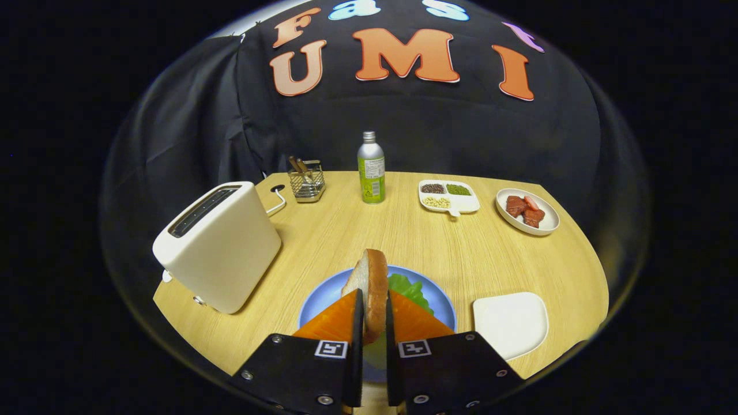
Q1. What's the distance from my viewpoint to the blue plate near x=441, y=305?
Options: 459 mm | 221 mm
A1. 221 mm

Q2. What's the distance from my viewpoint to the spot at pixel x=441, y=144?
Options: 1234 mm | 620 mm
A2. 620 mm

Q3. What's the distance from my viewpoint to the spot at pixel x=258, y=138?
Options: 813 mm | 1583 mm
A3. 813 mm

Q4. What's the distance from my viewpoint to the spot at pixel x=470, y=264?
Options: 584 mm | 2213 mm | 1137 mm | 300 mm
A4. 300 mm

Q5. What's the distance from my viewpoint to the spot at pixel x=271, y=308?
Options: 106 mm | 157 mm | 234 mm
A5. 234 mm

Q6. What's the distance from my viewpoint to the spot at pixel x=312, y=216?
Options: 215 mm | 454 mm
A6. 454 mm

